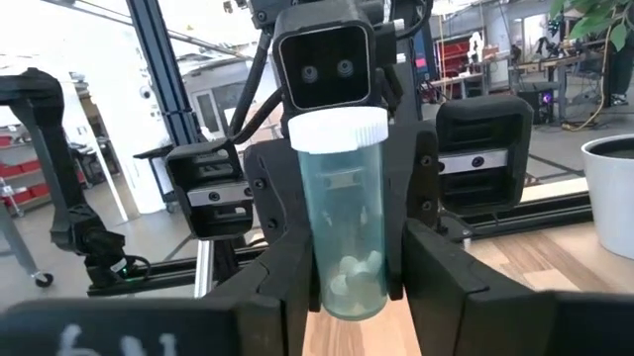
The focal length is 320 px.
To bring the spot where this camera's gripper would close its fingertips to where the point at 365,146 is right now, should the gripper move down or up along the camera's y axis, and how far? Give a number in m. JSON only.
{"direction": "up", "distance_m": 0.027}

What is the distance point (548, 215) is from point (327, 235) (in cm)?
56.7

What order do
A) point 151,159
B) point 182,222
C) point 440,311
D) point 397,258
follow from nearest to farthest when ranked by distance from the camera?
point 440,311 → point 397,258 → point 182,222 → point 151,159

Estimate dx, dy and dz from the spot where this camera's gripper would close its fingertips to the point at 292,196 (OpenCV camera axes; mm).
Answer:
(-24, -11, 37)

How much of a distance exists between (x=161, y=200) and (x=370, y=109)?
4309mm

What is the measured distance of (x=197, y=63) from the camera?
4.568m

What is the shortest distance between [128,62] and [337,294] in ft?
14.308

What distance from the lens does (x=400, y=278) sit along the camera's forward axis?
100mm

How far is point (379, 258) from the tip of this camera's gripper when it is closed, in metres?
0.014

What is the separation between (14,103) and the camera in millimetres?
533

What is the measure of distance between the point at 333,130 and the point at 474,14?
539.9 centimetres

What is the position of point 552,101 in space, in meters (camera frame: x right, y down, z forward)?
(2.858, -0.976, 3.937)

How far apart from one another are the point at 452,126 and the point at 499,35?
5356 millimetres

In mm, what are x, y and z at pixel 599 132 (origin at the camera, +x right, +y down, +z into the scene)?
(2984, -515, 3405)

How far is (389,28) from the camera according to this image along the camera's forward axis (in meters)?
0.161

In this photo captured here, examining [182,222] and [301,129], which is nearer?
[301,129]

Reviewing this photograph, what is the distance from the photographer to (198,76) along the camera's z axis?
4.605m

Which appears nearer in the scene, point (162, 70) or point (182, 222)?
point (162, 70)

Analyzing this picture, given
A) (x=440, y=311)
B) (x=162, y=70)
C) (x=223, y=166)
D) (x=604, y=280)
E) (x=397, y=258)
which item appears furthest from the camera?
(x=162, y=70)

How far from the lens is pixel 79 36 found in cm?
350.8

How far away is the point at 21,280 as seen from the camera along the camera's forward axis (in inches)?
113.12

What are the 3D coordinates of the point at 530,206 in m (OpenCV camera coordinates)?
(0.367, 0.046, 0.560)

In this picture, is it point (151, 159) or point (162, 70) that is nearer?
point (162, 70)

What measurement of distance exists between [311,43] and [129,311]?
5.77 inches

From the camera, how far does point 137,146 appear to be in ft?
12.368

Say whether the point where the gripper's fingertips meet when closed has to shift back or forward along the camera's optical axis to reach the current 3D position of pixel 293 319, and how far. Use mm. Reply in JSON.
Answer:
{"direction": "back", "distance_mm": 31}

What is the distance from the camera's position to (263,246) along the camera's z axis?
2.062 ft
